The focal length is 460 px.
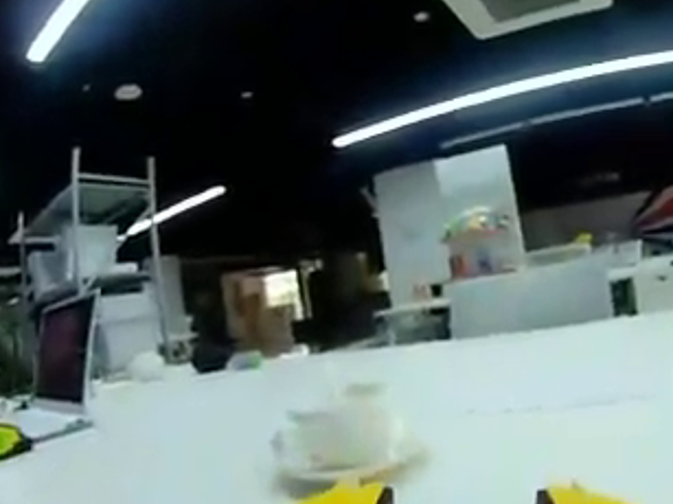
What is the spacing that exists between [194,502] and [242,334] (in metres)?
4.923

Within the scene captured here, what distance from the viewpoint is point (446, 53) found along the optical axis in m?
3.156

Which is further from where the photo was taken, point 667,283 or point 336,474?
point 667,283

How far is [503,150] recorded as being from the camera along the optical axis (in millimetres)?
4049

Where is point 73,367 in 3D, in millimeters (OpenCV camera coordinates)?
(-546, 213, 807)

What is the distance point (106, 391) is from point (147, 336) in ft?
5.123

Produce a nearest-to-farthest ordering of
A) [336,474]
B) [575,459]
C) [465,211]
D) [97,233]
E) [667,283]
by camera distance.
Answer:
[575,459] → [336,474] → [667,283] → [97,233] → [465,211]

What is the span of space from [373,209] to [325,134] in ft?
4.785

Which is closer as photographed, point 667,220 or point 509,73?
point 509,73

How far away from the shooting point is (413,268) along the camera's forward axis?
543.6cm

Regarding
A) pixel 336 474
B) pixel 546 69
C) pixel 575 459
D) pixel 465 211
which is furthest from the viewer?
pixel 465 211

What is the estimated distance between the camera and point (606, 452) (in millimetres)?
292

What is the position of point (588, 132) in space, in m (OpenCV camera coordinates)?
(2.735, -1.391, 4.496)

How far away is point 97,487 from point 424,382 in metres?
0.513

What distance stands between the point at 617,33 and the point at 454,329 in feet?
9.551

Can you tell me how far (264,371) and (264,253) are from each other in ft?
14.496

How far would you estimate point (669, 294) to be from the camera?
95.54 inches

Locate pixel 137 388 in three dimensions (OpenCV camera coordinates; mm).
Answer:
(-588, 367, 1196)

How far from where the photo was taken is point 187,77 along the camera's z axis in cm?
314.4

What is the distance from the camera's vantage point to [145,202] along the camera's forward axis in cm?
302.5

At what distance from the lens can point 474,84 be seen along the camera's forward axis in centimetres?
366.1

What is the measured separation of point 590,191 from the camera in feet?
14.554

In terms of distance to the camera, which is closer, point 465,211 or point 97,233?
point 97,233
